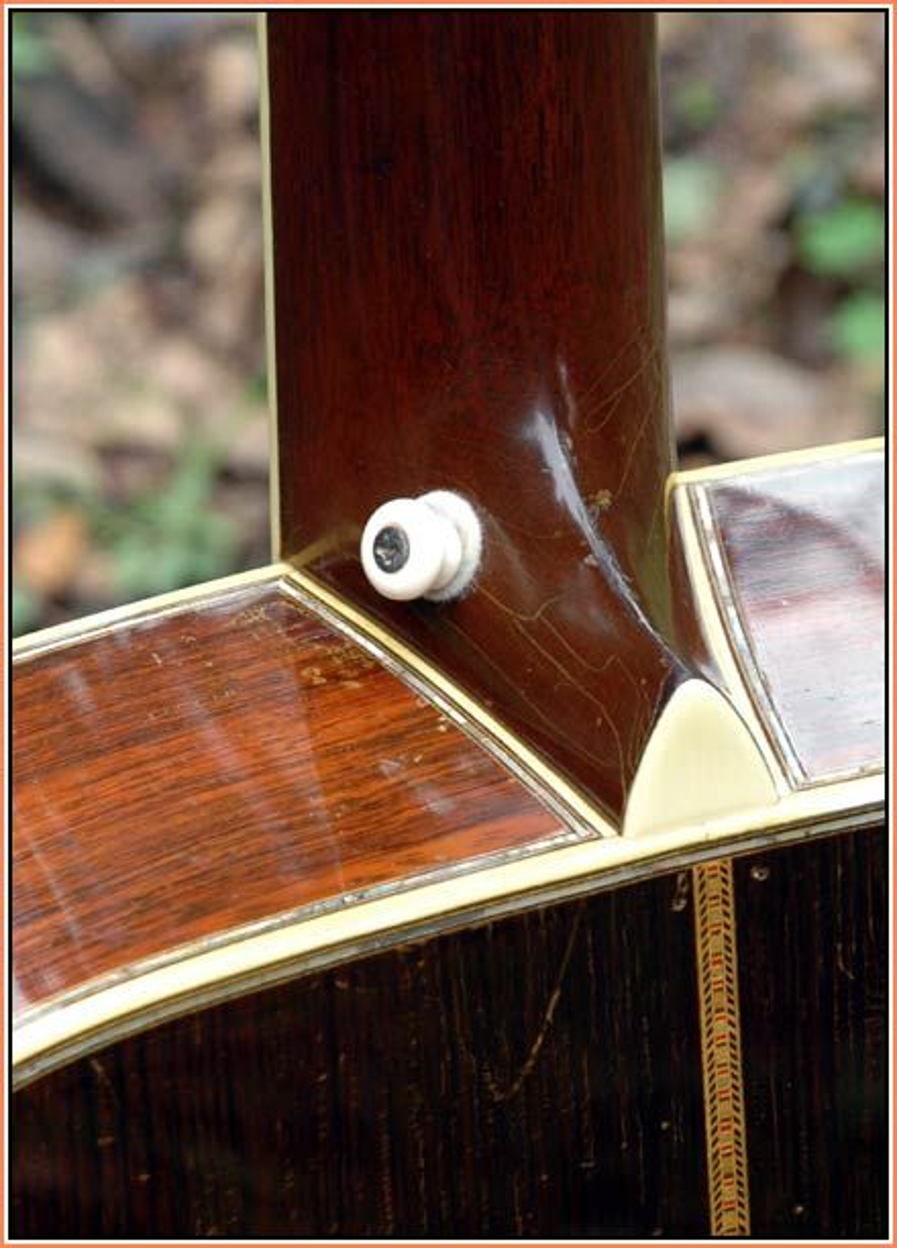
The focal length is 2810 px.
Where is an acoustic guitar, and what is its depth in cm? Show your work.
Position in the image: (469, 724)
Edges: (429, 1234), (520, 11)
Apparent span = √((520 - 429)² + (1234 - 11)²) = 1226 px
True span ≈ 17.5 cm
Distance = focal length · true span / apparent span = 2810 · 17.5 / 1226 = 40.1 cm
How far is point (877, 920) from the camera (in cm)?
40.7
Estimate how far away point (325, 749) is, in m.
0.406
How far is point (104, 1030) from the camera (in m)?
0.368
